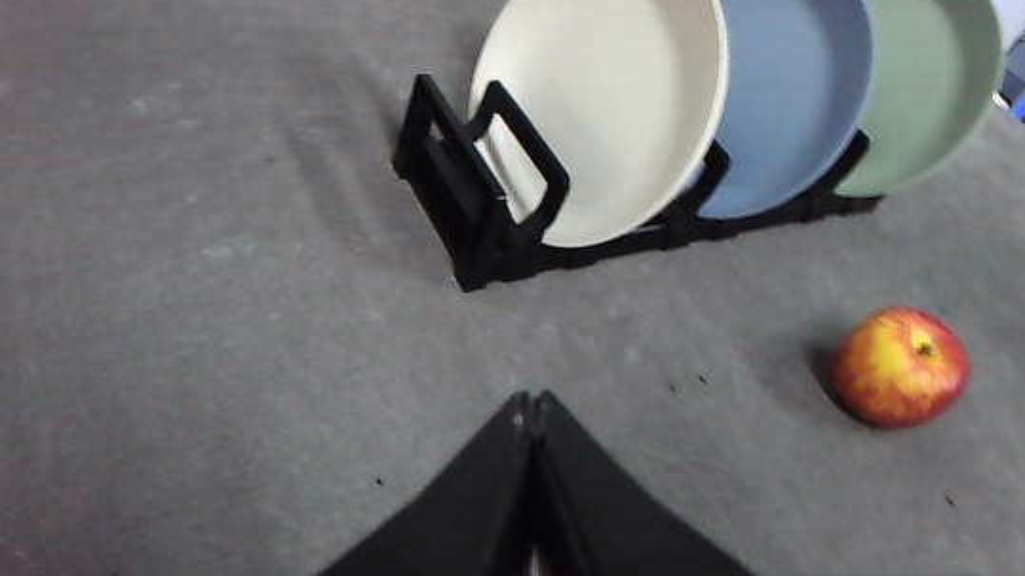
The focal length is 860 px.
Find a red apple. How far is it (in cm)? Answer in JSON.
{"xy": [902, 364], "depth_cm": 51.9}
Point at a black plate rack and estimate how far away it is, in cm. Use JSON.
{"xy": [480, 194], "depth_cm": 53.2}
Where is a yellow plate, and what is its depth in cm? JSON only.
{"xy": [601, 80], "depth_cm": 57.2}
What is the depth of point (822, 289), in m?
0.646
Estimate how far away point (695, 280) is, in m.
0.611
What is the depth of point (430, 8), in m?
0.765
